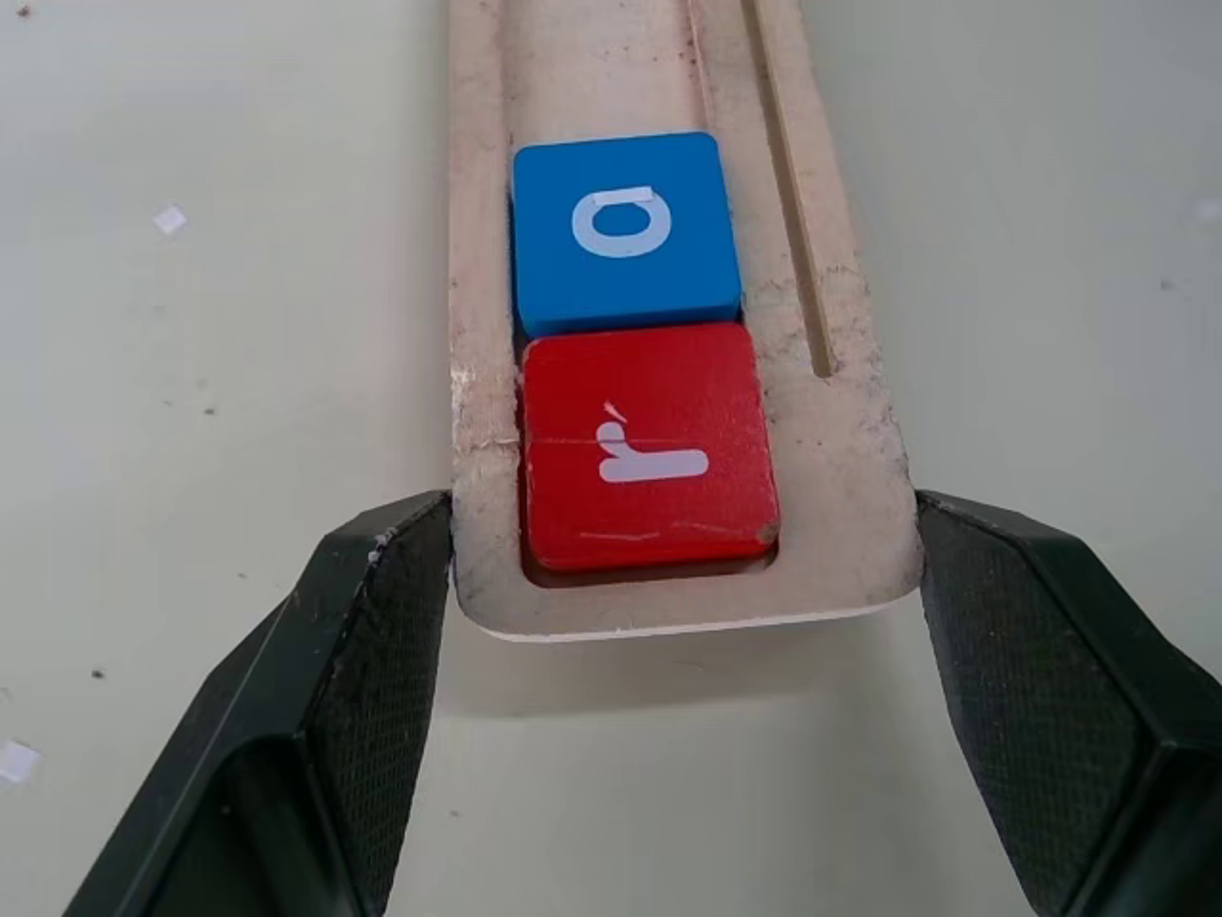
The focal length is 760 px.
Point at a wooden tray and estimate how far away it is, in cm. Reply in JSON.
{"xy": [545, 71], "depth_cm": 12.1}
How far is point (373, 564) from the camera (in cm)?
7.5
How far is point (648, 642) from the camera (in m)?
0.102
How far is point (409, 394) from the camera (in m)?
0.118
